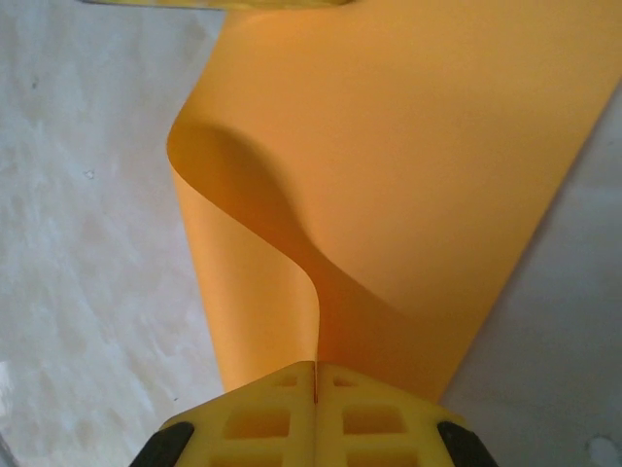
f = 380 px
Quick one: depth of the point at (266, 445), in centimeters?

6 cm.

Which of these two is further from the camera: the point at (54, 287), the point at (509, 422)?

The point at (54, 287).

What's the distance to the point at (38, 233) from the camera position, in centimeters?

18 cm.

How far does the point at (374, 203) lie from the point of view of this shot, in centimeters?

9 cm.

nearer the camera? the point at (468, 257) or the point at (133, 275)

The point at (468, 257).

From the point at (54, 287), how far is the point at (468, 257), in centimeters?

18 cm.

